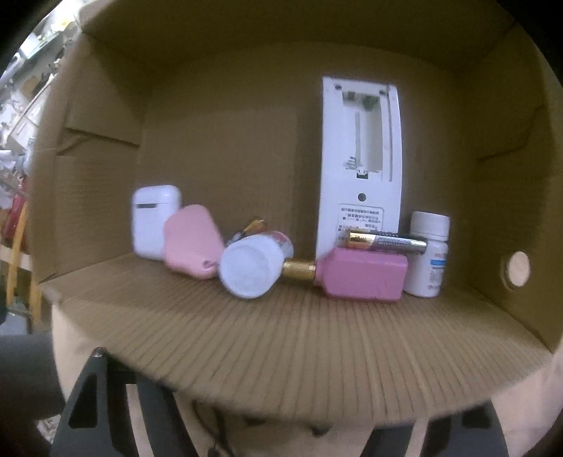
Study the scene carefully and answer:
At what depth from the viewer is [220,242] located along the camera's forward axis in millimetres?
122

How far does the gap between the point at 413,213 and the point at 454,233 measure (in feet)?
0.129

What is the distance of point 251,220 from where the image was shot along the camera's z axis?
13.3 centimetres

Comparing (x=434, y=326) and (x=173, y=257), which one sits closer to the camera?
(x=434, y=326)

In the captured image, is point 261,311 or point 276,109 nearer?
point 261,311

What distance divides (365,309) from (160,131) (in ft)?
0.625

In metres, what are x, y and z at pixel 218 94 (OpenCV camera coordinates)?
(-0.045, -0.109, 0.127)

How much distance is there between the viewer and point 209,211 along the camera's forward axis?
138mm

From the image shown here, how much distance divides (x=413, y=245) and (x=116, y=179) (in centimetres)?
20.5

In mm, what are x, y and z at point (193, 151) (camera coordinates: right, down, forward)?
(-62, -66, 136)

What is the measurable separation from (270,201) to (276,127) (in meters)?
0.049

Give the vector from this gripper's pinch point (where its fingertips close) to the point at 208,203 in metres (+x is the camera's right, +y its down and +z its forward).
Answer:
(-0.049, -0.064, 0.008)

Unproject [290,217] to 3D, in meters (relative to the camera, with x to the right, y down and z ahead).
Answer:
(0.006, -0.016, 0.128)

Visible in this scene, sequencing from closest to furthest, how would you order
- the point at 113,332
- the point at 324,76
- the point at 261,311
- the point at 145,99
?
the point at 113,332 → the point at 261,311 → the point at 324,76 → the point at 145,99

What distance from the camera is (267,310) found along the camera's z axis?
90mm

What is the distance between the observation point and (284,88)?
118 mm

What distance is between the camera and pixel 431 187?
107 mm

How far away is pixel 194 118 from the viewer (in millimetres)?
133

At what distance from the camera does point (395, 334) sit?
7.3 cm

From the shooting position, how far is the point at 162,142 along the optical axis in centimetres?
14.0

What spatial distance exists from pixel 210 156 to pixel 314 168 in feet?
0.232

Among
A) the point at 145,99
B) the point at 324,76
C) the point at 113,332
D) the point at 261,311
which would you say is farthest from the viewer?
the point at 145,99

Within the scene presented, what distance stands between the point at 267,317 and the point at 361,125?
10.8 cm

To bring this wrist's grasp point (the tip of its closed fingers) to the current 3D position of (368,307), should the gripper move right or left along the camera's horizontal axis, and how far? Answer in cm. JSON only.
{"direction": "right", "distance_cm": 4.1}

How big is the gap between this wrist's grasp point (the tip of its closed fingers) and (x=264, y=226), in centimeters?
4.8
